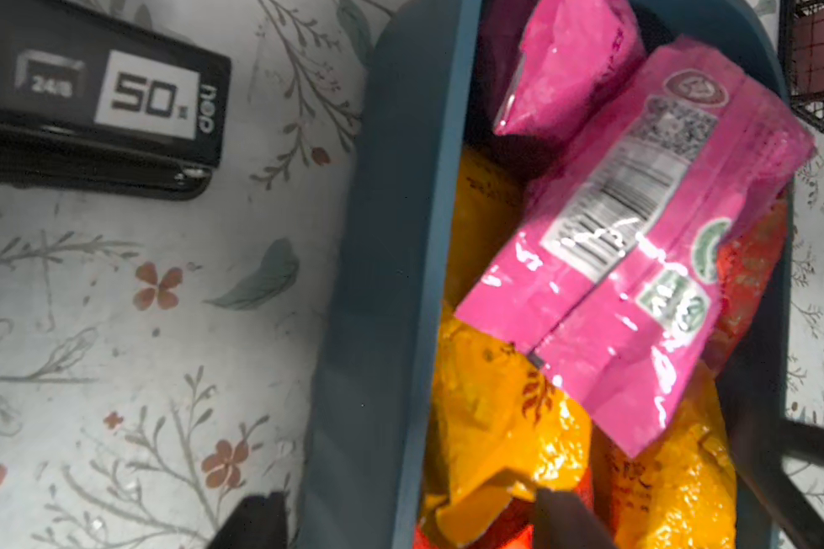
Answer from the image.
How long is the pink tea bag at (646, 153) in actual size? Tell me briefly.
It's 9.3 centimeters long.
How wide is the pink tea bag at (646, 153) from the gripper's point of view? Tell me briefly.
Looks like 2.6 centimeters.
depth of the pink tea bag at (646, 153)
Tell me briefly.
Maybe 13.6 centimeters.
